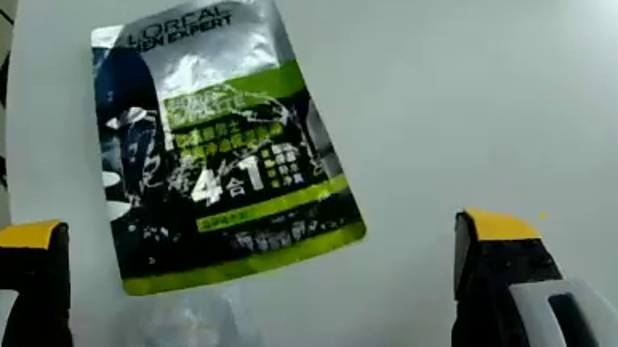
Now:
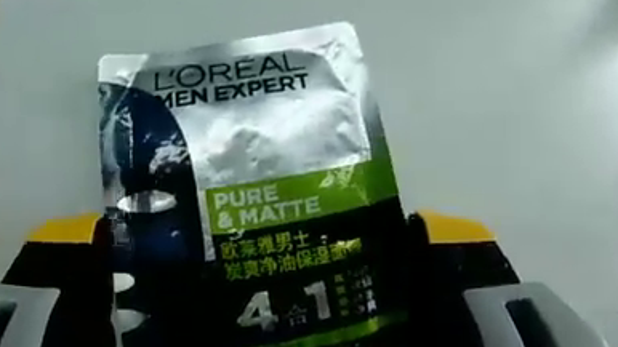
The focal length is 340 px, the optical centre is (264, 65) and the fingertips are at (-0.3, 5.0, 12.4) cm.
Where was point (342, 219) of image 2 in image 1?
[264, 108]
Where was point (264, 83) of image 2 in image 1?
[201, 26]
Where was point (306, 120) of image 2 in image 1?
[232, 44]
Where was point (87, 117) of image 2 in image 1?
[85, 77]
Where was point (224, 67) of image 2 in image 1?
[175, 22]
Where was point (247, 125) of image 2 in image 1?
[191, 54]
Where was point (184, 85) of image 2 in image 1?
[148, 37]
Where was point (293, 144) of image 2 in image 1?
[224, 61]
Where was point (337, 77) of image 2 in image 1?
[252, 14]
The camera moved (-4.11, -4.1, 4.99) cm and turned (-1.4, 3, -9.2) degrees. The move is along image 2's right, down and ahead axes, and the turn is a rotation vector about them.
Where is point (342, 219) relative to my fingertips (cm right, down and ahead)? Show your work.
In image 1: (264, 108)
Lens distortion: too large to triangulate
Depth ≈ 11.5 cm
Right of the camera ≈ 2.9 cm
Down from the camera ≈ 5.7 cm
Offset = (right, down, depth) - fingertips = (2.9, 5.7, 11.5) - (-0.3, 5.0, 12.4) = (3.2, 0.7, -0.9) cm
Would the fingertips close on that exact spot? maybe
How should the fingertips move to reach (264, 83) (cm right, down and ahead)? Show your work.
In image 1: (201, 26)
Lens distortion: small
Without the rotation = (201, 26) rotated by (1.4, -3, 9.2) degrees = (190, 6)
Disparity in y = 6 - 83 = -77 px
Pixels from centre = 6 - 65 = -59 px
Depth = (focal length * move down - pixels from centre * move ahead) / disparity = (340 * (-4.1) - (-59) * 4.99) / (-77) = (-1394 - (-294.41)) / (-77) = -1099.59 / (-77) = 14.3 cm
Right of the camera = (x - centre x) * depth / focal length = (264 - 264) * 14.3 / 340 = 0.0 cm
Down from the camera = (y - centre y) * depth / focal length = (83 - 65) * 14.3 / 340 = 0.8 cm
Offset = (right, down, depth) - fingertips = (0.0, 0.8, 14.3) - (-0.3, 5.0, 12.4) = (0.3, -4.2, 1.9) cm
Would the fingertips close on that exact spot? no
